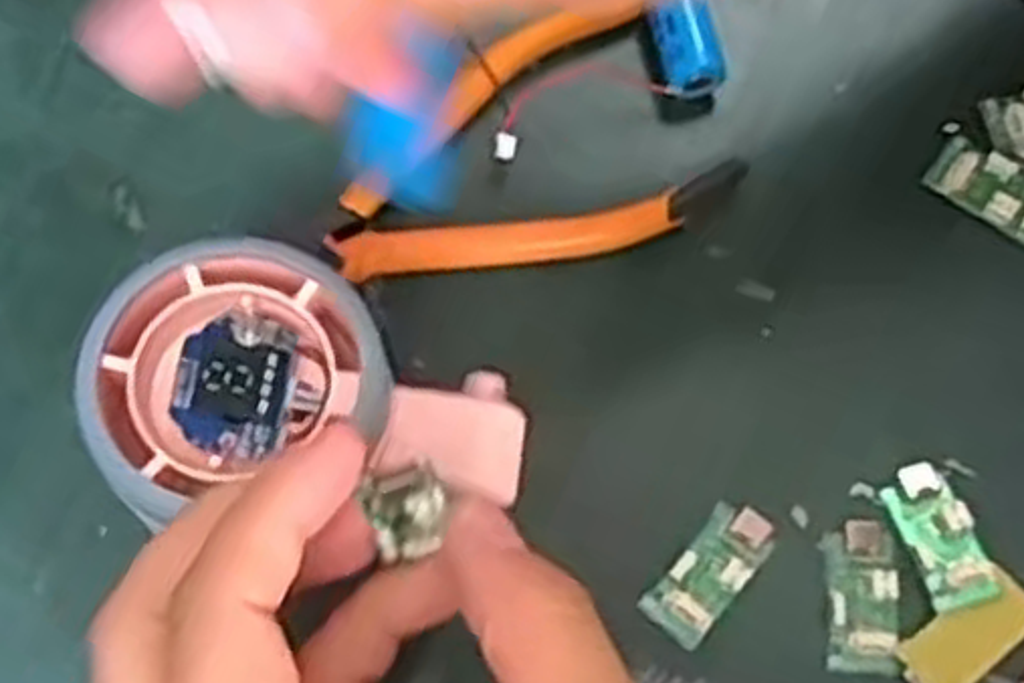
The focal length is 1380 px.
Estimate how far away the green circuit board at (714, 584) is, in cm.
29.6
